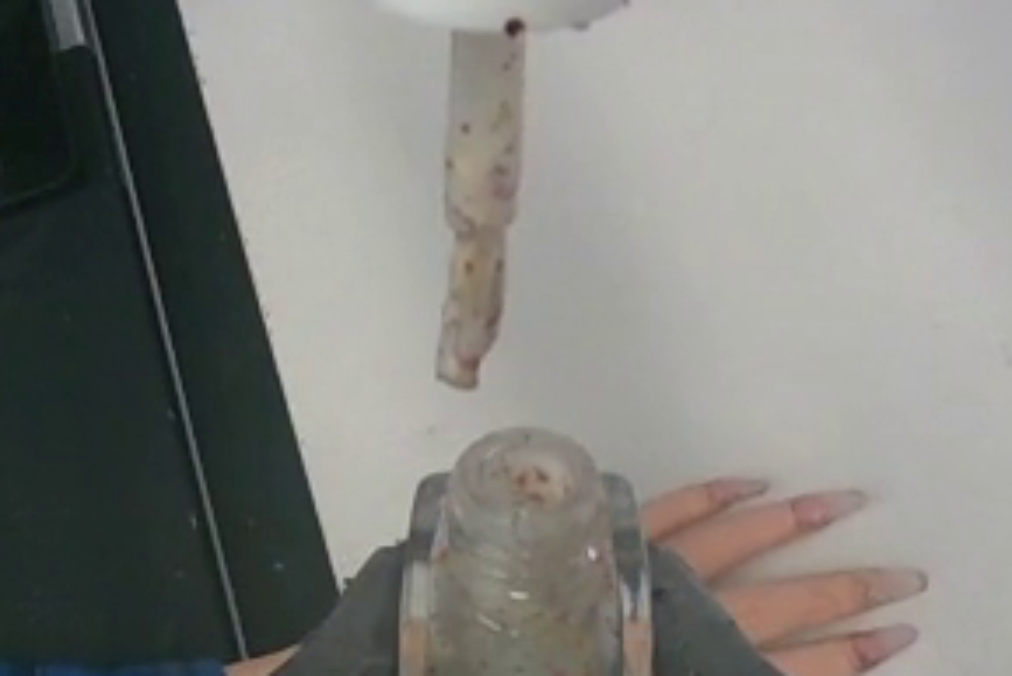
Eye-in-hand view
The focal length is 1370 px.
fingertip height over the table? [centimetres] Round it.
27 cm
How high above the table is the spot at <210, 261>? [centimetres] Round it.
0 cm
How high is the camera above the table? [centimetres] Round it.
41 cm
